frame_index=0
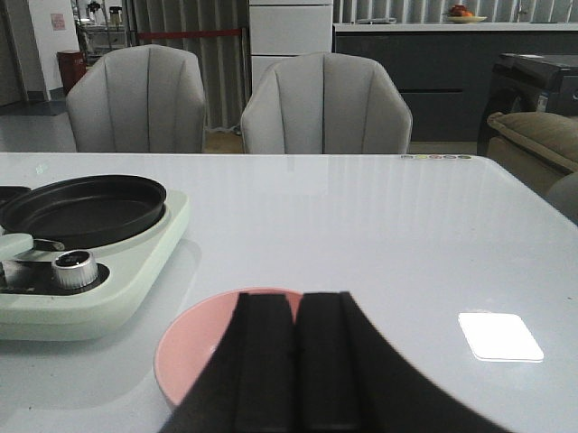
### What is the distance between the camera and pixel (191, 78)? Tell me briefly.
Pixel (191, 78) sits 153.8 centimetres from the camera.

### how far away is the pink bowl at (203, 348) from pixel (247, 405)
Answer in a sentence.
As the crow flies, pixel (247, 405) to the pink bowl at (203, 348) is 28.2 centimetres.

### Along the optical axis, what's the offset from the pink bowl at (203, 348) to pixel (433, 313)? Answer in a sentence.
Relative to the camera, pixel (433, 313) is deeper than the pink bowl at (203, 348) by 9.4 centimetres.

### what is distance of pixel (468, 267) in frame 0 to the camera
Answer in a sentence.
The distance from the camera to pixel (468, 267) in frame 0 is 51.4 centimetres.

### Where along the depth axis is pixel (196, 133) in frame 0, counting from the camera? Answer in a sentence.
Looking through the camera, pixel (196, 133) in frame 0 is about 151.1 centimetres away.

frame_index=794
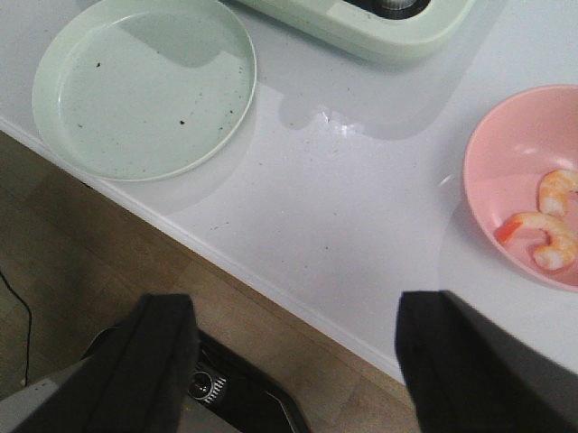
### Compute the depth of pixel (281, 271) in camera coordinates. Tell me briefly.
Pixel (281, 271) is at a depth of 32.4 centimetres.

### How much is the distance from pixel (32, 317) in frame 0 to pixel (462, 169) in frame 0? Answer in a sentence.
From pixel (32, 317) in frame 0 to pixel (462, 169) in frame 0 it is 73.7 centimetres.

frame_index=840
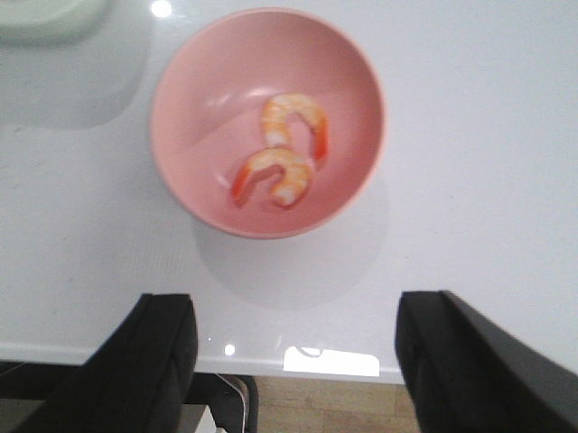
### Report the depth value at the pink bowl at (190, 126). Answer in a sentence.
The z-distance from the camera to the pink bowl at (190, 126) is 28.1 centimetres.

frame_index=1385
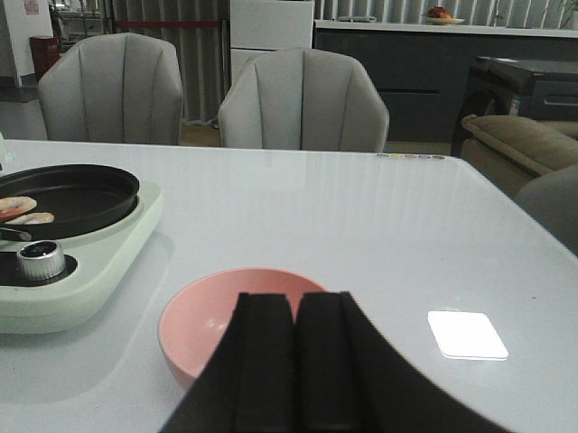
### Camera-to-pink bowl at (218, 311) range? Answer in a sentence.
The camera's distance to the pink bowl at (218, 311) comes out to 36.4 centimetres.

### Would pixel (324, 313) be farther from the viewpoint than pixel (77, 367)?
No

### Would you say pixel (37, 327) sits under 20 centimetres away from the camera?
No

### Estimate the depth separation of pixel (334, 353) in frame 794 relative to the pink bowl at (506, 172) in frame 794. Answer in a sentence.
Depth-wise, pixel (334, 353) in frame 794 exceeds the pink bowl at (506, 172) in frame 794 by 74.1 centimetres.

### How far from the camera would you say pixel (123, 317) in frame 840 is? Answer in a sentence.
From where the picture was taken, pixel (123, 317) in frame 840 is about 29.2 centimetres away.

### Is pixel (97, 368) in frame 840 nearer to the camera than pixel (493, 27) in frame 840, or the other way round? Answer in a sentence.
Between pixel (493, 27) in frame 840 and pixel (97, 368) in frame 840, the one that comes first in depth is pixel (97, 368) in frame 840.

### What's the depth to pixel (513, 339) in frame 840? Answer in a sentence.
The z-distance from the camera to pixel (513, 339) in frame 840 is 8.6 centimetres.

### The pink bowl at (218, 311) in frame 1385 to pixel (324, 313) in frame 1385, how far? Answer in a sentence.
The straight-line distance between the pink bowl at (218, 311) in frame 1385 and pixel (324, 313) in frame 1385 is 27.5 centimetres.

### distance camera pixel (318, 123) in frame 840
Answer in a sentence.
The distance from the camera to pixel (318, 123) in frame 840 is 30.7 centimetres.

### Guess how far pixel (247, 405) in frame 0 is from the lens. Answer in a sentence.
The estimated depth of pixel (247, 405) in frame 0 from the camera is 7.6 centimetres.

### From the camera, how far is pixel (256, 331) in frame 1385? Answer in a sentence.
In camera coordinates, pixel (256, 331) in frame 1385 has a depth of 9.5 centimetres.

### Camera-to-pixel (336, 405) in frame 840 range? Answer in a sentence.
The z-distance from the camera to pixel (336, 405) in frame 840 is 94.3 centimetres.

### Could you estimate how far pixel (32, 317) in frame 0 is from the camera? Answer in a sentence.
Seen from the camera, pixel (32, 317) in frame 0 lies at a depth of 34.9 centimetres.

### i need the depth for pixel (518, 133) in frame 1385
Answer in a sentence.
The distance between the lens and pixel (518, 133) in frame 1385 is 143.6 centimetres.

